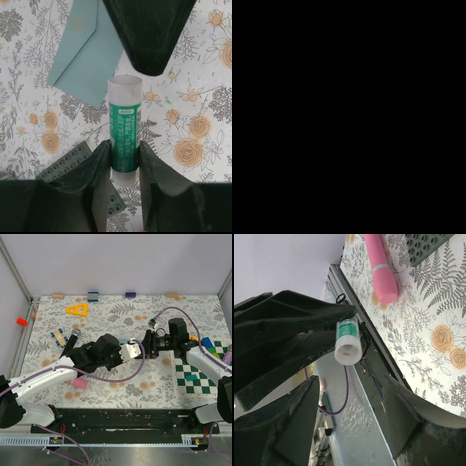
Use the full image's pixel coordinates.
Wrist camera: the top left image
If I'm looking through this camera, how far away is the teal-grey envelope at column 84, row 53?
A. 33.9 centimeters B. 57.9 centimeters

A

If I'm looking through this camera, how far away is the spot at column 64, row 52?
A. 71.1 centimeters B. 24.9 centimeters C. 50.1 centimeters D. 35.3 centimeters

D

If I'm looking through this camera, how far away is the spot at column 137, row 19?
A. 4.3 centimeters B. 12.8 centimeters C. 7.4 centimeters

C

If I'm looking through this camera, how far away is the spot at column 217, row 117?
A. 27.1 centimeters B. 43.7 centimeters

A

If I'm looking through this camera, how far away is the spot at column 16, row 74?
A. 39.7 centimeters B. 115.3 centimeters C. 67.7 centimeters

A

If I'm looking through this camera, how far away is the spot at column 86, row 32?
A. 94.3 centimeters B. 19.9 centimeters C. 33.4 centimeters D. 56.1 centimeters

C

